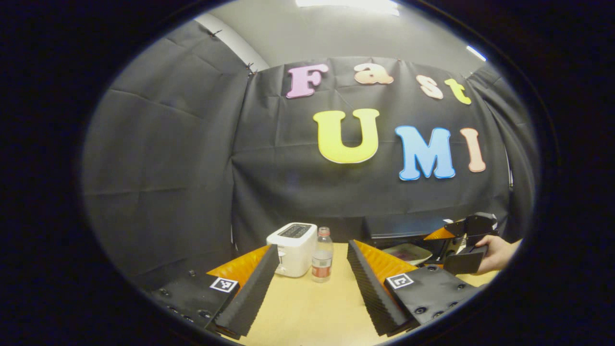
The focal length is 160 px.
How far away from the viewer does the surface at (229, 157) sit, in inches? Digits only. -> 32
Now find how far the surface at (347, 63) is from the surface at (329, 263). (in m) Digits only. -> 1.31
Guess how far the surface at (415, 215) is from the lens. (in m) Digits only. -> 0.51
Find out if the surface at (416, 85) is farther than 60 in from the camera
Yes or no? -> No.
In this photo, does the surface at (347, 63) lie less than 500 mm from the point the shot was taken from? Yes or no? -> No.
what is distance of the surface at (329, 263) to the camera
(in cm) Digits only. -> 39
